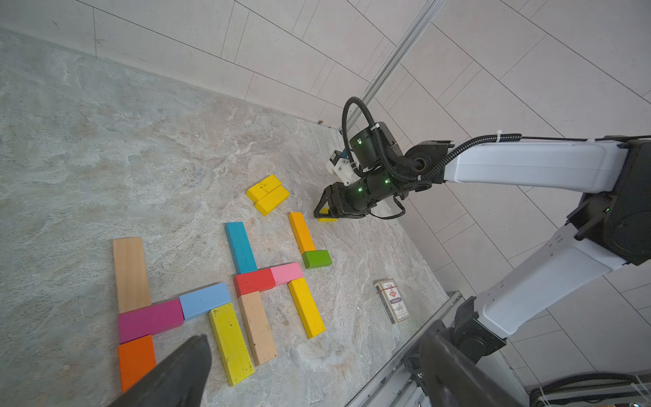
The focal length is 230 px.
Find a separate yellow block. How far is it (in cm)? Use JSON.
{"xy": [299, 226], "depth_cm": 47.7}
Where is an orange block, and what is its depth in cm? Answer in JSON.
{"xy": [136, 355], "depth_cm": 23.4}
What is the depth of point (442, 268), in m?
0.772
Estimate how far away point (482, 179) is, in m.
0.339
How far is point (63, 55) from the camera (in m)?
0.398
